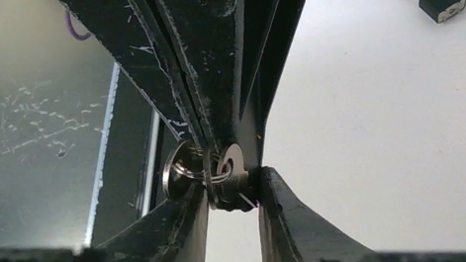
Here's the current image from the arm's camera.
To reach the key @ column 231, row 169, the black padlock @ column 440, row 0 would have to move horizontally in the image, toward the left.
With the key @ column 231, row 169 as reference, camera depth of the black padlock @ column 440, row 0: farther.
